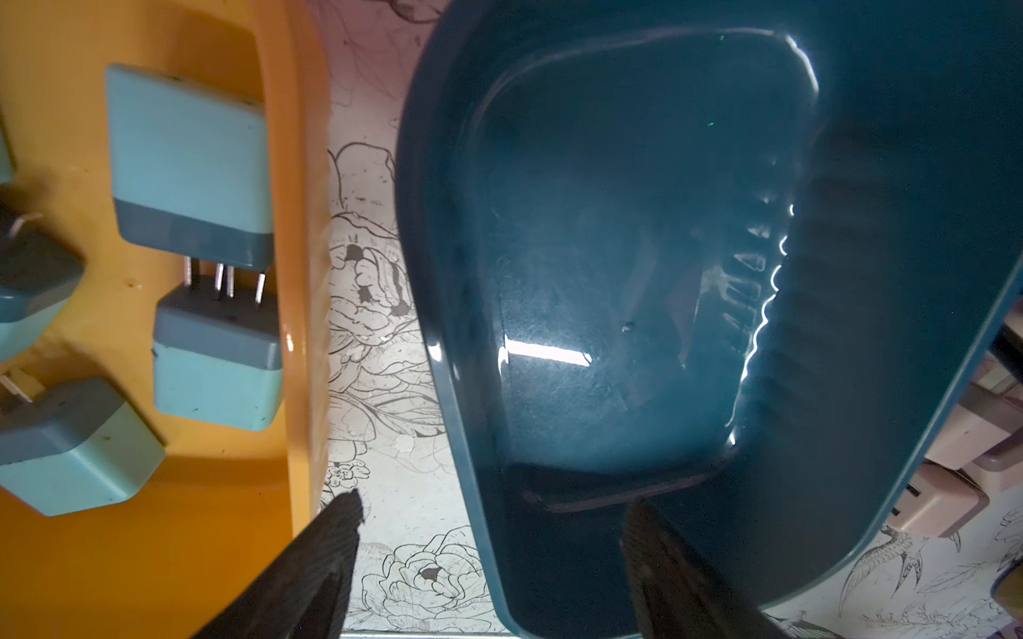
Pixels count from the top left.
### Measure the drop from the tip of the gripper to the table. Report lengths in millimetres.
Roughly 83mm.

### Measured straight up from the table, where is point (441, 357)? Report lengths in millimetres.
Roughly 66mm.

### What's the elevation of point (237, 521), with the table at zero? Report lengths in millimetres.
Roughly 17mm.

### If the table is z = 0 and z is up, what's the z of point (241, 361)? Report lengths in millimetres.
Roughly 29mm.

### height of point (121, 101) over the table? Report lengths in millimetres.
Roughly 27mm.

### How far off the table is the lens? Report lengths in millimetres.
Roughly 143mm.

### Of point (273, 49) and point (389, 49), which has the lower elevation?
Point (389, 49).

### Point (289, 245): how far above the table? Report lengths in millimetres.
Roughly 65mm.

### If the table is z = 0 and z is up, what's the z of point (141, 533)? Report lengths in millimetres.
Roughly 24mm.

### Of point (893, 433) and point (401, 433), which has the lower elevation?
Point (401, 433).

